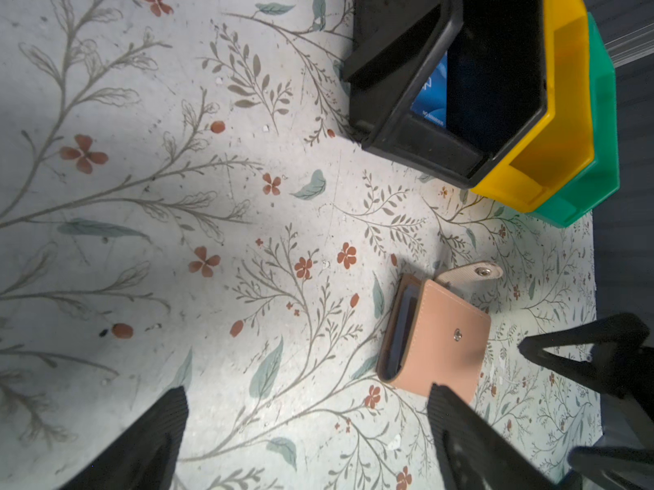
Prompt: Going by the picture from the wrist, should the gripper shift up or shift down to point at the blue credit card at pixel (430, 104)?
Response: Go up to aim at the blue credit card at pixel (430, 104).

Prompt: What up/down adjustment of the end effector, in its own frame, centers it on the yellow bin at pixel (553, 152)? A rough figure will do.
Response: Moving 44 millimeters up aligns it.

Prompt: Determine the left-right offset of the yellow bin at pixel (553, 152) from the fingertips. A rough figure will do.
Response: About 234 millimeters right.

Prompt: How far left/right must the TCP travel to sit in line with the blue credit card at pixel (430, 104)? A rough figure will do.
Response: Close to 95 millimeters right.

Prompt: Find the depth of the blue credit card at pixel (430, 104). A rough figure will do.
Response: Its depth is about 210 millimeters.

